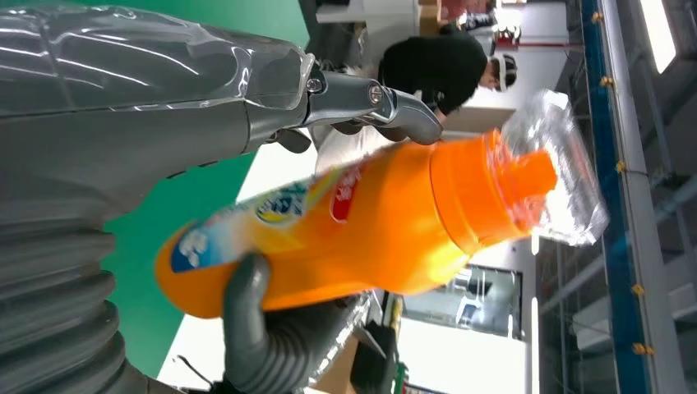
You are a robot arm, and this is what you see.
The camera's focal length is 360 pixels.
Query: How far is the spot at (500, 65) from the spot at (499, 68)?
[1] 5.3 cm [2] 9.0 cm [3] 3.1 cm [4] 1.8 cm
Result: 4
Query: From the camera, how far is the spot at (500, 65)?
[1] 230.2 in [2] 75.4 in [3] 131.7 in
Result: 2
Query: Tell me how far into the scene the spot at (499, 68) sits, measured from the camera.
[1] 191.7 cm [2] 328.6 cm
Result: 1
